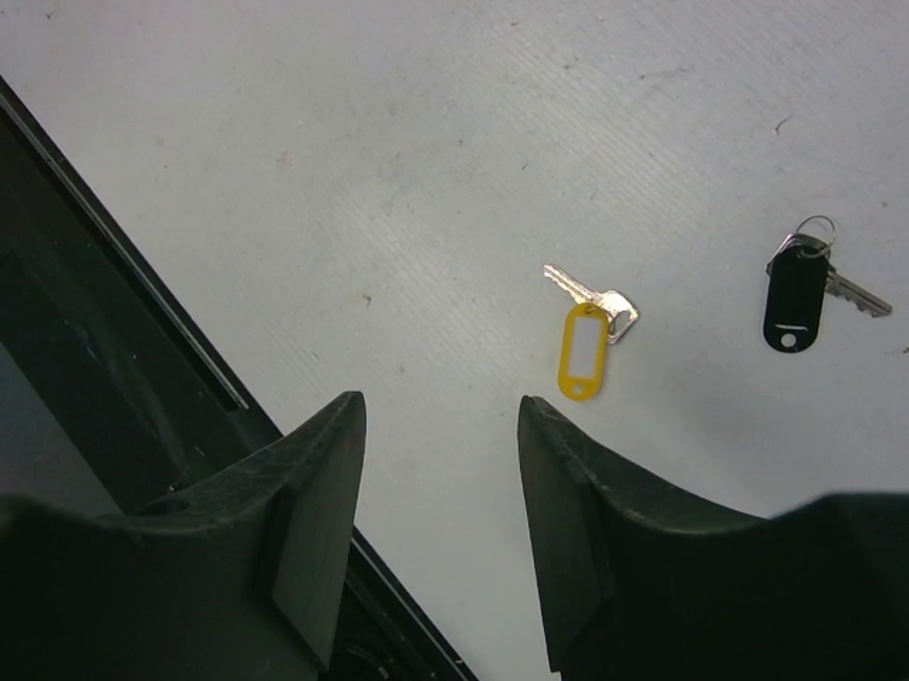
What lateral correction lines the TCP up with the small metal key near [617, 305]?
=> Right by 85 mm
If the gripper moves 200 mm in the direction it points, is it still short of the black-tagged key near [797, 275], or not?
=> Nope
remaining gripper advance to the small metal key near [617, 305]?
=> 110 mm
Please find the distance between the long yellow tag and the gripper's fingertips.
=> 145 mm
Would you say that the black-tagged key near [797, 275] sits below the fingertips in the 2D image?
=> Nope
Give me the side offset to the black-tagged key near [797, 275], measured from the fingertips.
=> Right by 158 mm
